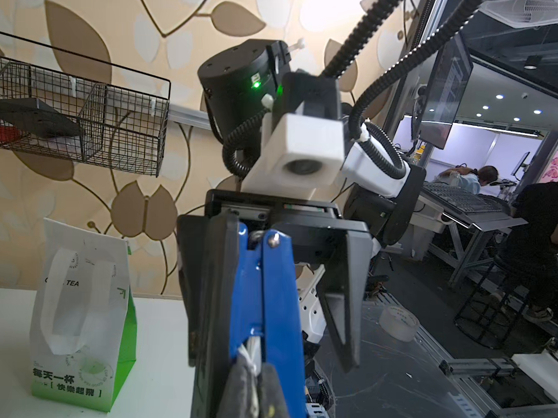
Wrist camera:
how long is the green-and-white bag at (84, 316)
(A) 15.7 in
(B) 10.0 in
Answer: B
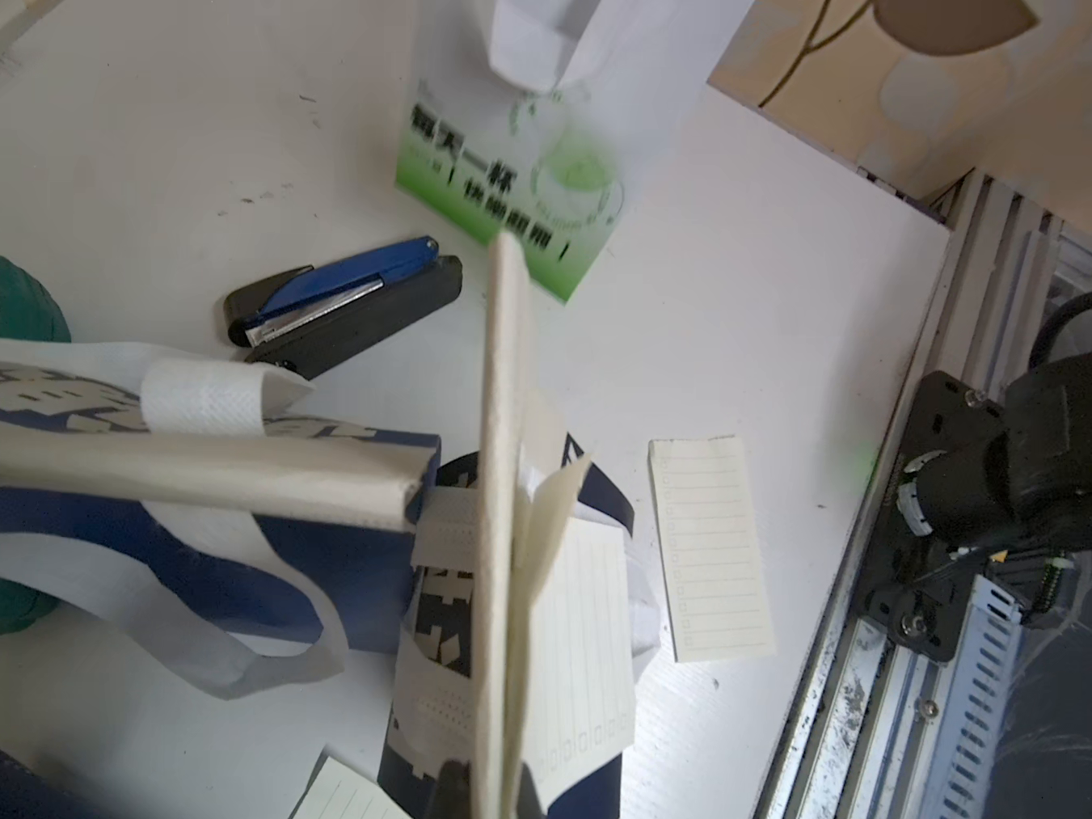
how long is the stapler at (306, 318)
(A) 2.2 in
(B) 3.7 in
(C) 6.1 in
Answer: C
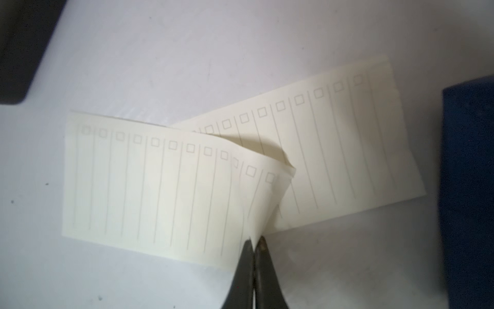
how long is the lined receipt at (172, 193)
(A) 2.9 in
(B) 1.8 in
(C) 7.7 in
(D) 4.7 in
Answer: D
